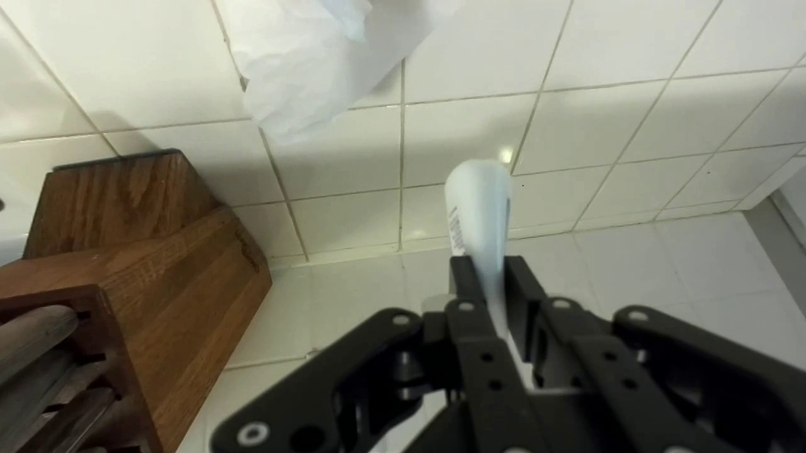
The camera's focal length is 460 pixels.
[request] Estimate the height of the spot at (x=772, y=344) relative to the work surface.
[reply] 0.173 m
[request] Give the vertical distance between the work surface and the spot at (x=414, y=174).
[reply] 0.000 m
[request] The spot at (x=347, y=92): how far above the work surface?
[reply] 0.026 m
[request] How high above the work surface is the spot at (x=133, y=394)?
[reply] 0.193 m
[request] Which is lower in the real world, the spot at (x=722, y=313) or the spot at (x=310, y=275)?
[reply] the spot at (x=310, y=275)
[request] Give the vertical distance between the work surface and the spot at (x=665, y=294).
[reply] 0.098 m
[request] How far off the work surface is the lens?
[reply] 0.261 m
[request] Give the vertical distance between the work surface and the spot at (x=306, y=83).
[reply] 0.019 m
